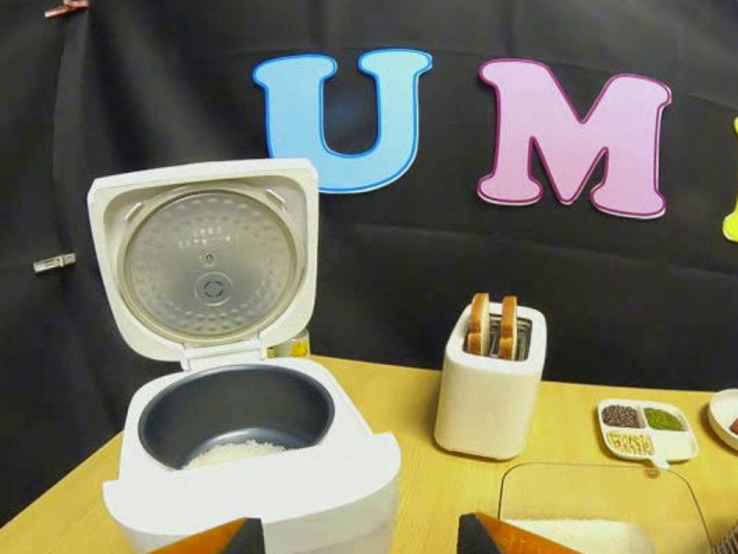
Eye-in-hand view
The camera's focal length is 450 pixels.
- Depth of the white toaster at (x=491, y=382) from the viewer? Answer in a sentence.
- Relative to the camera, the white toaster at (x=491, y=382) sits at a depth of 19.8 in.
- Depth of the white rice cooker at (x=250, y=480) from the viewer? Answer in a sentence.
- Relative to the camera, the white rice cooker at (x=250, y=480) sits at a depth of 10.6 in.
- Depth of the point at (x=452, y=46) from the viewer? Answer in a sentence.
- Relative to the camera, the point at (x=452, y=46) sits at a depth of 27.2 in.
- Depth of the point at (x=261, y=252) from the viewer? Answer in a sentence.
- Relative to the camera, the point at (x=261, y=252) sits at a depth of 18.9 in.
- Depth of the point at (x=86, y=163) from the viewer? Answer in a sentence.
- Relative to the camera, the point at (x=86, y=163) sits at a depth of 33.0 in.
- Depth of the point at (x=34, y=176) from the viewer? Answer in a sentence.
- Relative to the camera, the point at (x=34, y=176) sits at a depth of 29.9 in.
